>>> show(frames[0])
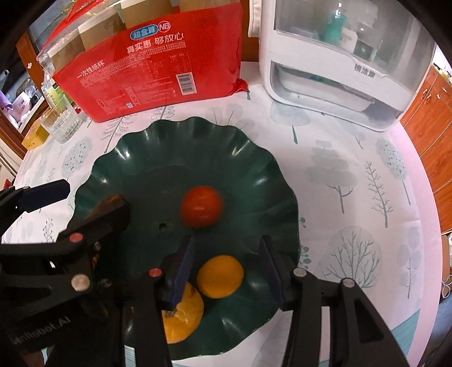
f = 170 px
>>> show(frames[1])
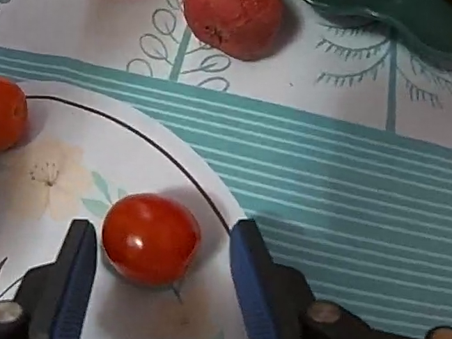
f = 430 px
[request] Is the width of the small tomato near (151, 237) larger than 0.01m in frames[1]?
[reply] yes
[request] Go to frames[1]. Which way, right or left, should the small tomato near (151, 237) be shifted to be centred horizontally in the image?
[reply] right
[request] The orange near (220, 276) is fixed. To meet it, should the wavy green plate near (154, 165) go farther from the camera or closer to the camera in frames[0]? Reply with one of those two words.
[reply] closer
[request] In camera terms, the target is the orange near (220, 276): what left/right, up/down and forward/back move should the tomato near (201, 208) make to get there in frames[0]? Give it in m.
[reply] 0.015 right / 0.047 down / 0.017 back
